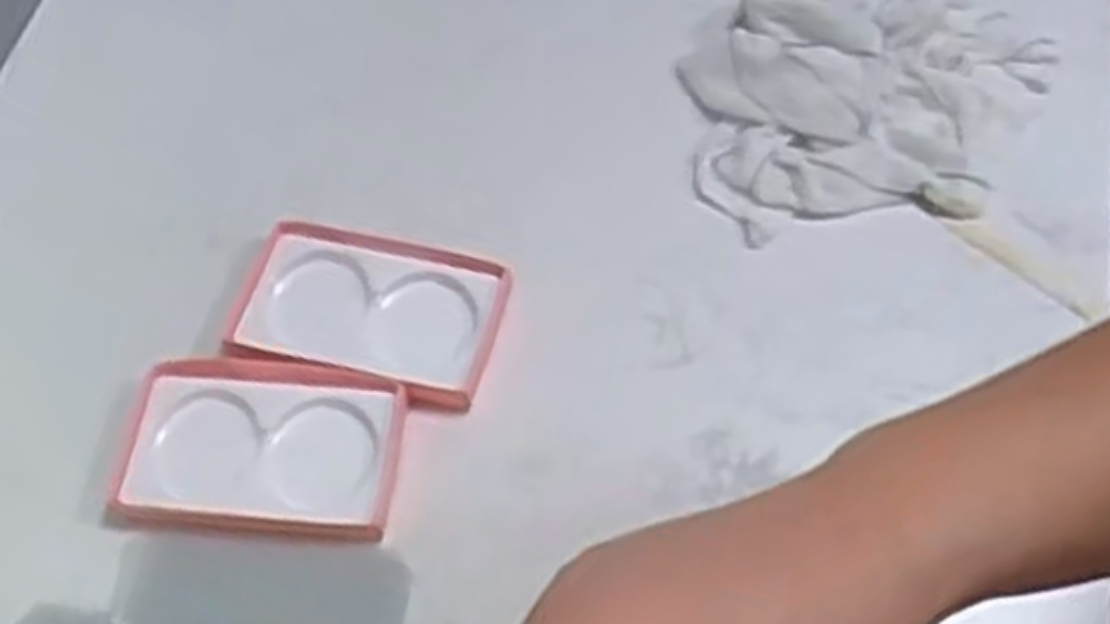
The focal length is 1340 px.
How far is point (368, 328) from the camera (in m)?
0.75
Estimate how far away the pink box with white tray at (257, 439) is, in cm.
71.4
